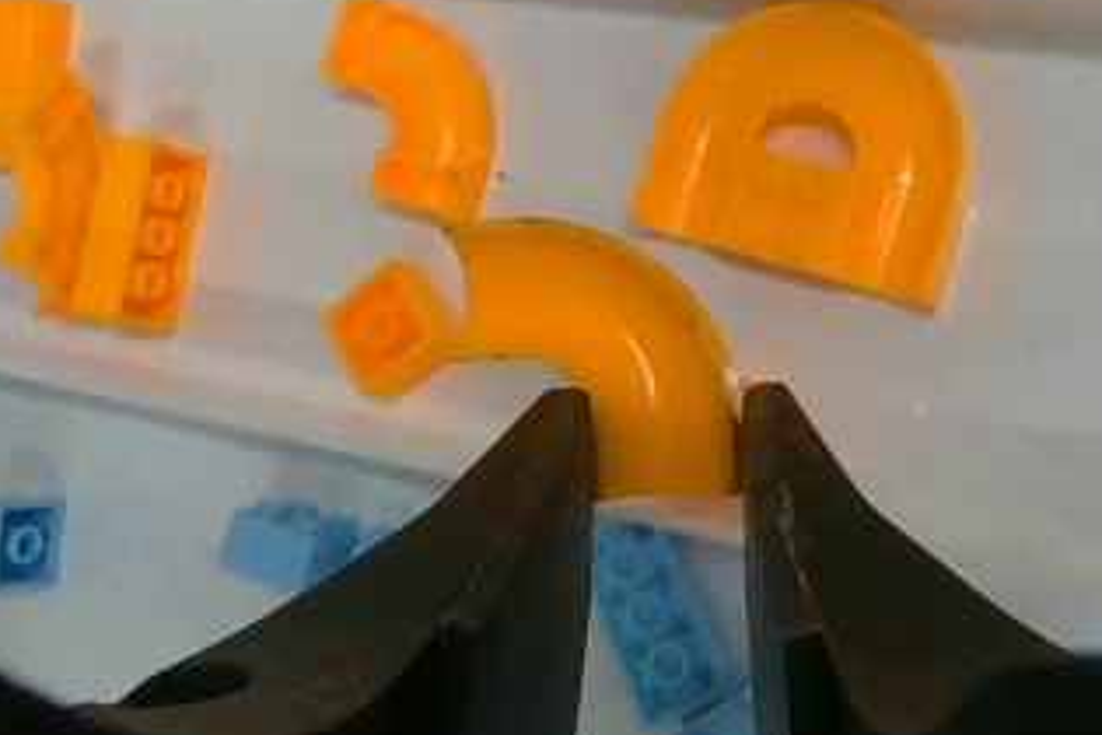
**Question:** which is deeper the light blue lego near column 5, row 540 or the arch near column 869, row 225
**Answer:** light blue lego

**Question:** Test: the arch near column 869, row 225 width greater than 3 cm? Reply YES or NO.
**Answer:** YES.

